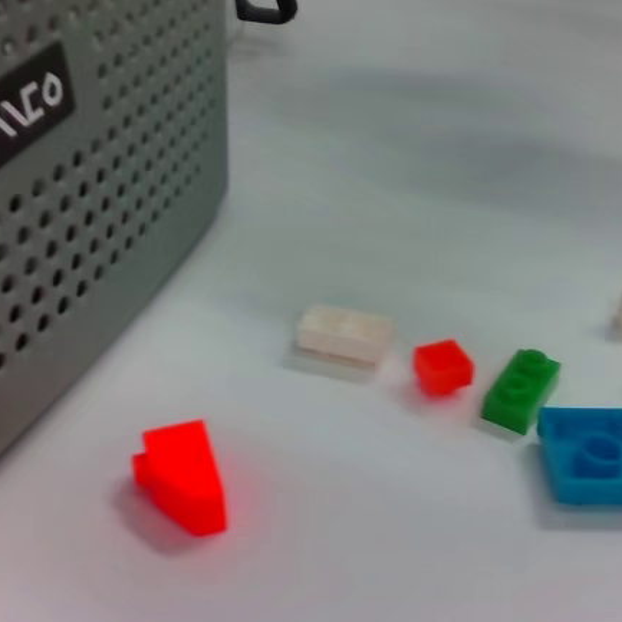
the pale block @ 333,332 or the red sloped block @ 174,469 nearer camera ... The red sloped block
